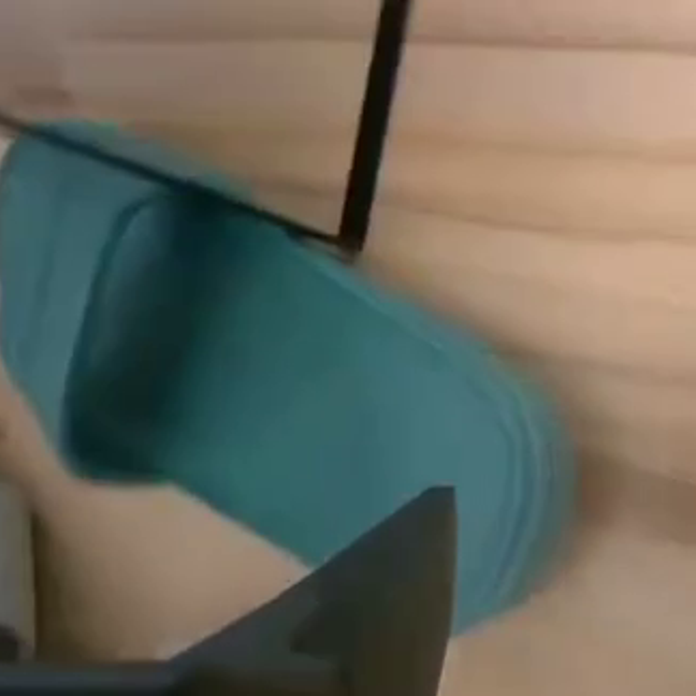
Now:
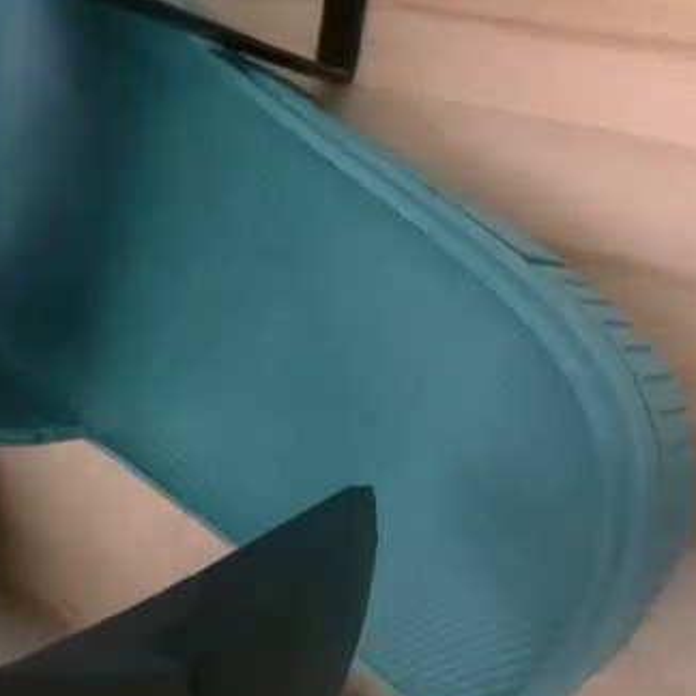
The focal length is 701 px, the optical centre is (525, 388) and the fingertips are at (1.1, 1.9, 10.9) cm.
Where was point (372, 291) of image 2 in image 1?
[384, 373]
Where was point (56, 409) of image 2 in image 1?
[143, 469]
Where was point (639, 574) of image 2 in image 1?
[534, 541]
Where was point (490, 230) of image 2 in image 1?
[458, 335]
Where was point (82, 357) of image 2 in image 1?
[165, 428]
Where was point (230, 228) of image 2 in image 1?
[286, 339]
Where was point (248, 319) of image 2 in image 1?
[295, 397]
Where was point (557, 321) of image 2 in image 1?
[498, 388]
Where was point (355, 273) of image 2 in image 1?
[373, 363]
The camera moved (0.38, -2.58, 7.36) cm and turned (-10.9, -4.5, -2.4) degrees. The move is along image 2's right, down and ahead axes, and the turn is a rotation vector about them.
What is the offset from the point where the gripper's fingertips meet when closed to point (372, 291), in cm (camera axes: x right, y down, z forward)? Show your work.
Same point in image 1: (384, 373)
Lens distortion: small
Without the rotation = (384, 373) rotated by (10.9, 4.5, 2.4) degrees = (442, 234)
Shift in x = 442 − 372 = 70 px
Pixels from centre = 442 − 525 = -83 px
Depth = (focal length × move right − pixels from centre × move ahead) ÷ shift = (701 × 0.38 − (-83) × 7.36) ÷ 70 = (266.38 − (-610.88)) ÷ 70 = 877.26 ÷ 70 = 12.5 cm
Right of the camera = (x − centre x) × depth ÷ focal length = (372 − 525) × 12.5 ÷ 701 = -2.7 cm
Down from the camera = (y − centre y) × depth ÷ focal length = (291 − 388) × 12.5 ÷ 701 = -1.7 cm
From the fingertips = (right, down, depth) − fingertips = (-2.7, -1.7, 12.5) − (1.1, 1.9, 10.9) = (-3.8, -3.6, 1.6) cm
Is that point where the fingertips would close? no
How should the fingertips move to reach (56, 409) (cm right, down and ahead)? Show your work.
Same point in image 1: (143, 469)
Lens distortion: small
Without the rotation = (143, 469) rotated by (10.9, 4.5, 2.4) degrees = (212, 320)
Shift in x = 212 − 56 = 156 px
Pixels from centre = 212 − 525 = -313 px
Depth = (focal length × move right − pixels from centre × move ahead) ÷ shift = (701 × 0.38 − (-313) × 7.36) ÷ 156 = (266.38 − (-2303.68)) ÷ 156 = 2570.06 ÷ 156 = 16.5 cm
Right of the camera ≈ -11.2 cm
Down from the camera ≈ 0.5 cm
From the fingertips = (right, down, depth) − fingertips = (-11.2, 0.5, 16.5) − (1.1, 1.9, 10.9) = (-12.3, -1.4, 5.6) cm
Is that point where the fingertips would close? no
